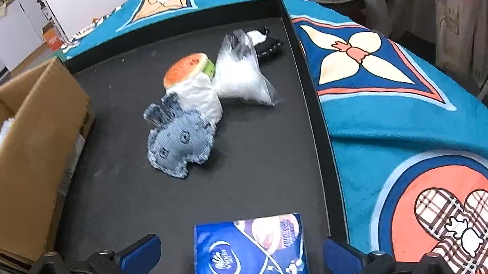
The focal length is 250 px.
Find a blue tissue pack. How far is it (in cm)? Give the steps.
Pixel: (251, 256)
Endpoints: (194, 264), (306, 252)
Span in the image = √((306 - 194)² + (264 - 252)²) = 113 px
Physical span ≈ 6.7 cm
Distance from the camera = focal length × physical span / span in the image = 250 × 6.7 / 113 = 14.8 cm
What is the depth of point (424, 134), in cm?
17.6
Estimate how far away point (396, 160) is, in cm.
18.0
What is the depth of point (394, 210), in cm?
16.3
